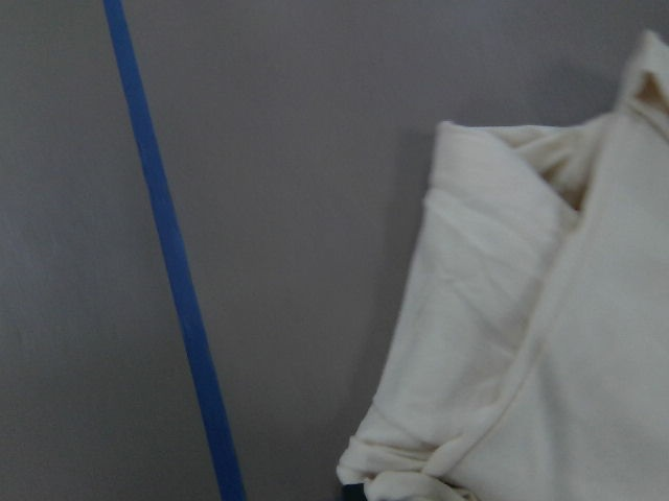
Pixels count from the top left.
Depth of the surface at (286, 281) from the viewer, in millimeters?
Somewhere near 205 millimeters.
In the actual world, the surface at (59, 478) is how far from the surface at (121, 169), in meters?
Around 0.139 meters, point to point.
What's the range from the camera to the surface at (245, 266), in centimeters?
21.0 centimeters.
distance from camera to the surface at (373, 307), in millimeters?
Roughly 195 millimeters.
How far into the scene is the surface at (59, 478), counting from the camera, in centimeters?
About 20.3 centimeters from the camera.
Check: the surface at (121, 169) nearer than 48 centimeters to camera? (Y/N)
Y
